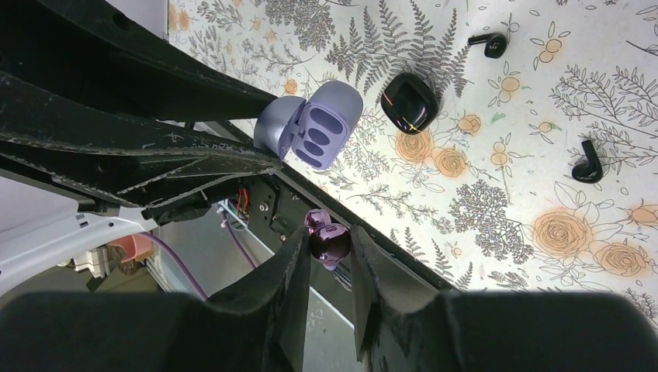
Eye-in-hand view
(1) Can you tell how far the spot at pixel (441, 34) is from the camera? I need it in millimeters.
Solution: 287 millimeters.
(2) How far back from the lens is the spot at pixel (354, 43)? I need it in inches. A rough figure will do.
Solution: 13 inches.
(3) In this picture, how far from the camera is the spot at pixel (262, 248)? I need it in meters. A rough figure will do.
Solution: 0.55 meters.
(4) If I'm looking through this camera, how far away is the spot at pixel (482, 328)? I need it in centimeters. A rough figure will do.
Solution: 3 centimeters.
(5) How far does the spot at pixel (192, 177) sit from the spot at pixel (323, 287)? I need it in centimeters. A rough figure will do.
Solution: 34 centimeters.
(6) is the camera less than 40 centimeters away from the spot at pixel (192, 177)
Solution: Yes.
